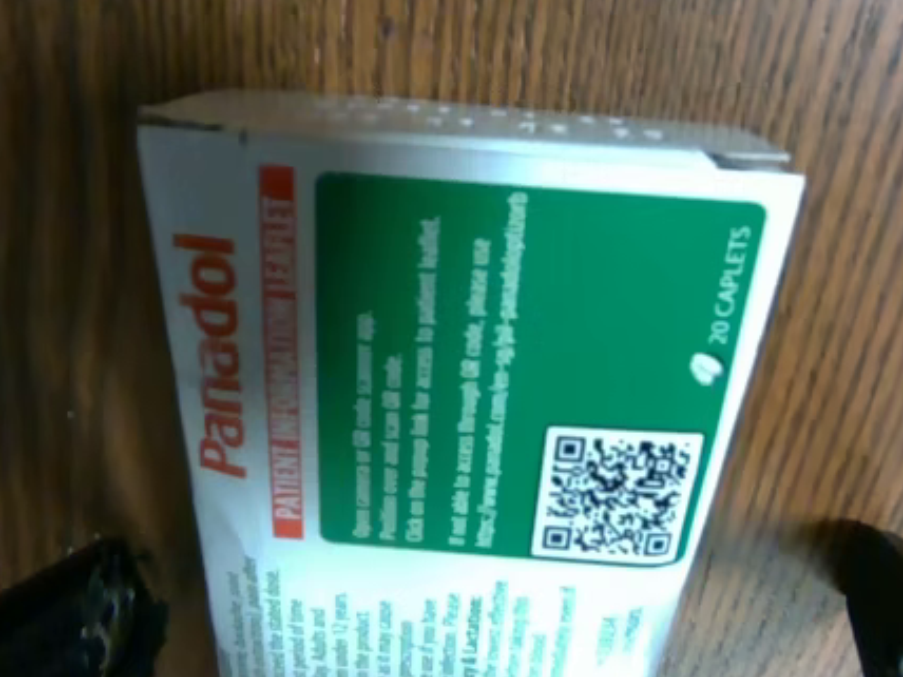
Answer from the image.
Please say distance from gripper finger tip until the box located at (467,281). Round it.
about 2 in

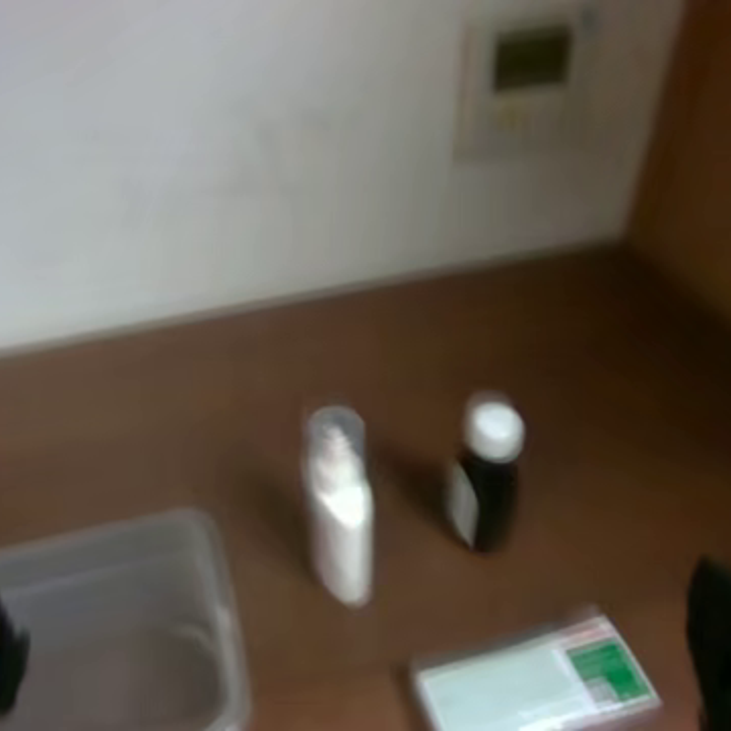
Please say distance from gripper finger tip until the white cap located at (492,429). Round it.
about 13 in

